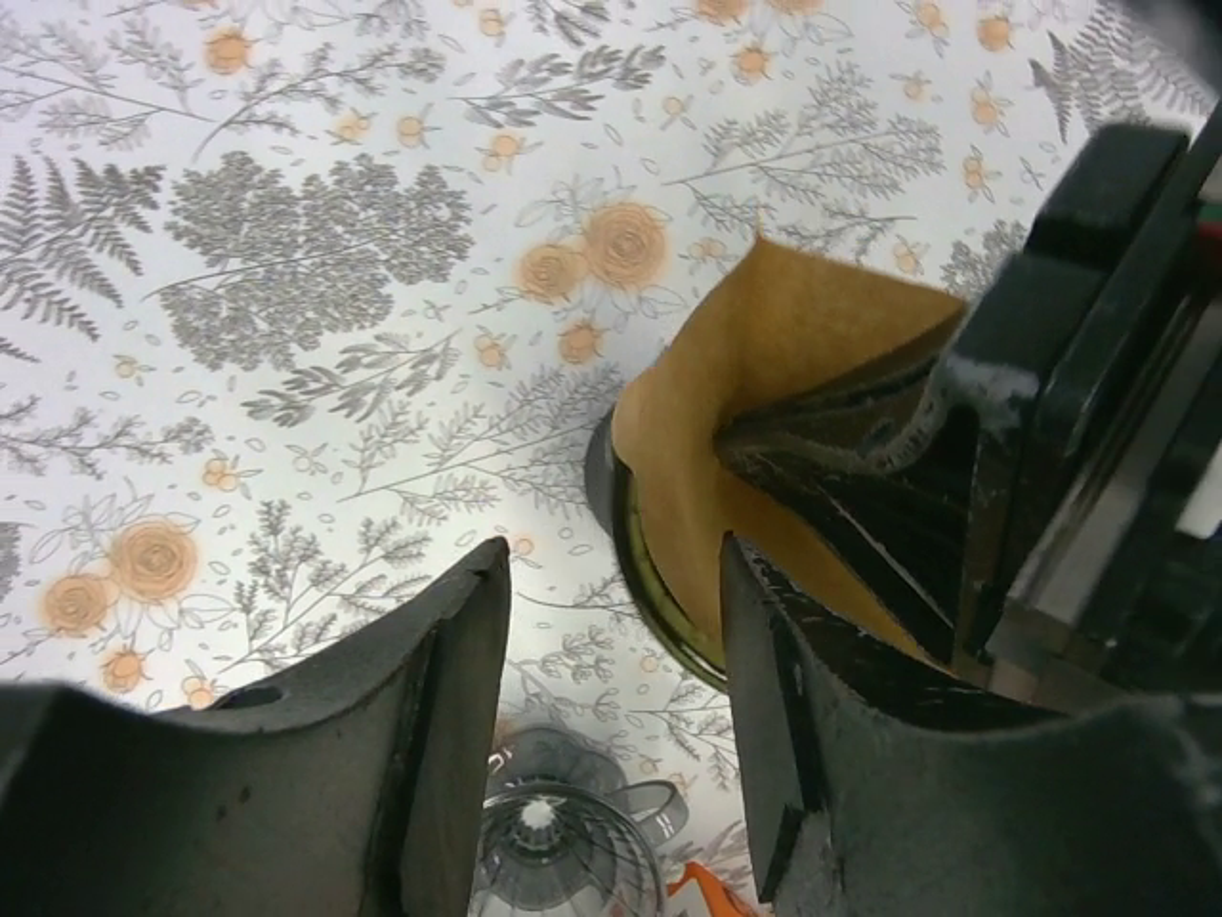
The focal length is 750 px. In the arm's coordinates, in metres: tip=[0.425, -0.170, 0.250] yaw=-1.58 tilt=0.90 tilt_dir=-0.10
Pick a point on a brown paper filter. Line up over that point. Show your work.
Brown paper filter: at (795, 323)
Spot straight below the gripper: (568, 511)
Error right in the picture ~ 0.042 m
Error up in the picture ~ 0.049 m
Picture right, in the arm's axes = (cos(yaw), sin(yaw)) = (cos(-1.58), sin(-1.58)) = (-0.009, -1.000)
Picture up, in the arm's axes = (-sin(yaw), cos(yaw)) = (1.000, -0.009)
Move = error right * picture right + error up * picture up = 0.042 * (-0.009, -1.000) + 0.049 * (1.000, -0.009) = (0.049, -0.042) m
Goal = tip + move = (0.425, -0.170) + (0.049, -0.042) = (0.474, -0.212) m
Length of the move = sqrt(0.049**2 + (-0.042)**2) = 0.065 m
Lined up to begin with (within 0.02 m)? 0.065 >= 0.02, so no
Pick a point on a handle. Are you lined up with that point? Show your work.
Handle: at (655, 803)
Spot straight below the gripper: (568, 511)
Error right in the picture ~ 0.045 m
Error up in the picture ~ -0.155 m
Picture right, in the arm's axes = (cos(yaw), sin(yaw)) = (cos(-1.58), sin(-1.58)) = (-0.009, -1.000)
Picture up, in the arm's axes = (-sin(yaw), cos(yaw)) = (1.000, -0.009)
Move = error right * picture right + error up * picture up = 0.045 * (-0.009, -1.000) + (-0.155) * (1.000, -0.009) = (-0.155, -0.044) m
Goal = tip + move = (0.425, -0.170) + (-0.155, -0.044) = (0.270, -0.214) m
Length of the move = sqrt((-0.155)**2 + (-0.044)**2) = 0.161 m
Lined up (within 0.02 m)? 0.161 >= 0.02, so no
